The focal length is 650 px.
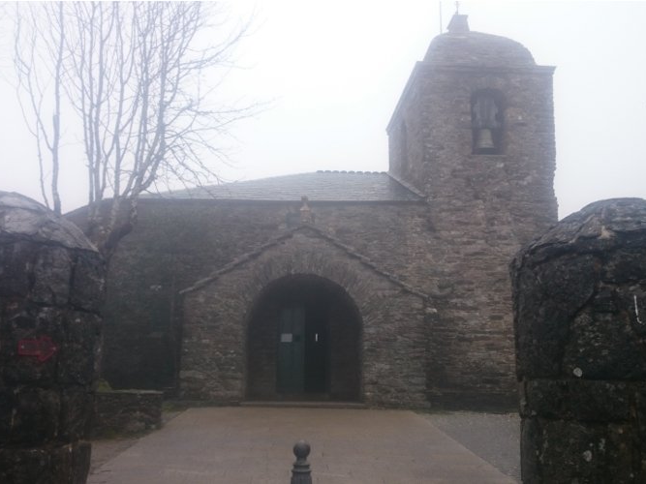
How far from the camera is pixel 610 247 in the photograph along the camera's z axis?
289 cm

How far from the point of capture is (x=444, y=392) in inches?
657

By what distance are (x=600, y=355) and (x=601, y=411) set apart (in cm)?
23

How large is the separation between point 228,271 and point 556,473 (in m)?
12.7

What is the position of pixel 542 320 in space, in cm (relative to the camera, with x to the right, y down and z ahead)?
(100, 36, 301)

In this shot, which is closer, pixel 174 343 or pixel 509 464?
pixel 509 464

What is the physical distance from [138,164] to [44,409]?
34.8ft

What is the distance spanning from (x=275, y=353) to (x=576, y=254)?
14346mm

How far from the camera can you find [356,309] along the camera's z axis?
49.6 ft

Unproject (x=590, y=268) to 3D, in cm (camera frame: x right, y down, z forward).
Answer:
(117, 12, 290)

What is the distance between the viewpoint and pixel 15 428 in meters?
2.86

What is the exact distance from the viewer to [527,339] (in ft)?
10.2

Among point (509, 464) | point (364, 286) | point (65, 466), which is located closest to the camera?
point (65, 466)

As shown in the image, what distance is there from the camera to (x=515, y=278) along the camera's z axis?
3320mm

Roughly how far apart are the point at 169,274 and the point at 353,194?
18.8 feet

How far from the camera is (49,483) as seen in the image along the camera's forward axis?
115 inches

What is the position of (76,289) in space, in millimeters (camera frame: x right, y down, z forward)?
(-1197, 233, 3157)

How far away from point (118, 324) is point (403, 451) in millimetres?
10283

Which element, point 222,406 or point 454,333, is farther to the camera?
point 454,333

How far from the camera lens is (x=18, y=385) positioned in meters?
2.89

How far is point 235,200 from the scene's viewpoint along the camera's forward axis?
58.9 feet

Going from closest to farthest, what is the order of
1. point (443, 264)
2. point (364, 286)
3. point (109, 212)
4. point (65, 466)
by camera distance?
point (65, 466) < point (109, 212) < point (364, 286) < point (443, 264)
